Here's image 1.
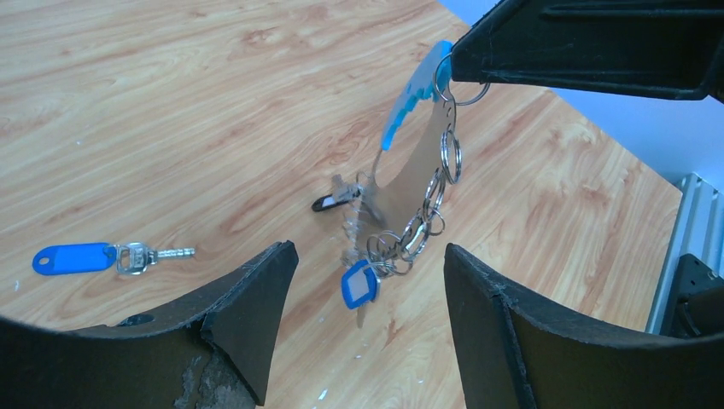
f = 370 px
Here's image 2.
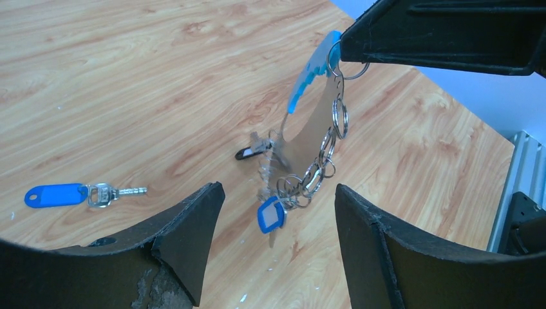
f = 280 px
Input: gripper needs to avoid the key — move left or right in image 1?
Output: right
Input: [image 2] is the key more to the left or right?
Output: left
